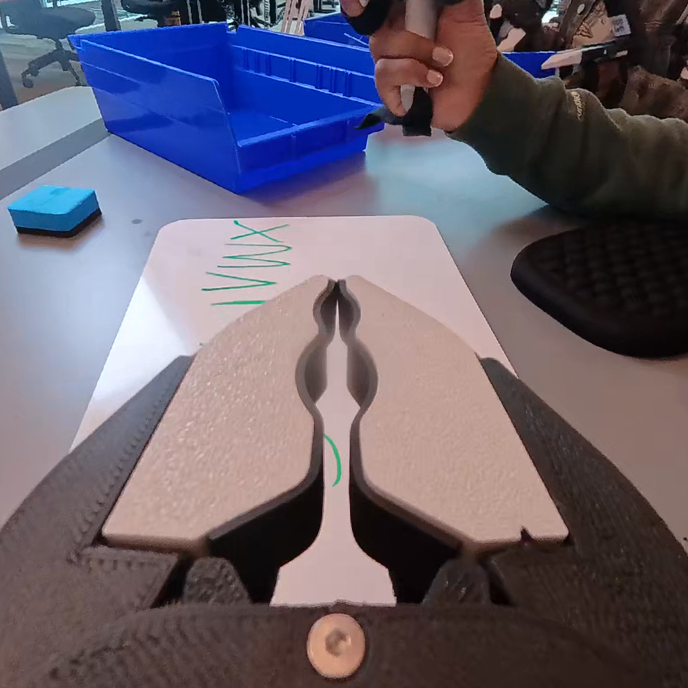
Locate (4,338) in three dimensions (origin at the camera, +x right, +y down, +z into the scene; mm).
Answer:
(-201, -5, 286)

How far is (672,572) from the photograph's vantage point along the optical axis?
0.208 feet

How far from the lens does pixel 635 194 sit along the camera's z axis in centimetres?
38.9

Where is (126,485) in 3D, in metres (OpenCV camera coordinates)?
(-0.032, 0.020, 0.072)

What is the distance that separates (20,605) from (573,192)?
1.469 feet

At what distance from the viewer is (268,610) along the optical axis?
5.5 cm

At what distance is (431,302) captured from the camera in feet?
1.074

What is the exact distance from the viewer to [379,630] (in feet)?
0.175

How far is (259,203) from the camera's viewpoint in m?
0.438

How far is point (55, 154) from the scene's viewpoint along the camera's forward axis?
51.6 cm

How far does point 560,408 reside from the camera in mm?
261

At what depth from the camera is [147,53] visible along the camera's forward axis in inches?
22.70

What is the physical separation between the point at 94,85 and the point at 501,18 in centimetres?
71.9

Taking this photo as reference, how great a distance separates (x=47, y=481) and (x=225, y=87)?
0.715 metres

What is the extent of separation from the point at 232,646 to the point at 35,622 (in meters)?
0.024

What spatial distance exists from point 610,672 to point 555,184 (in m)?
0.422

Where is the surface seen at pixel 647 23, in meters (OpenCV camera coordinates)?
(0.528, -0.563, 0.814)
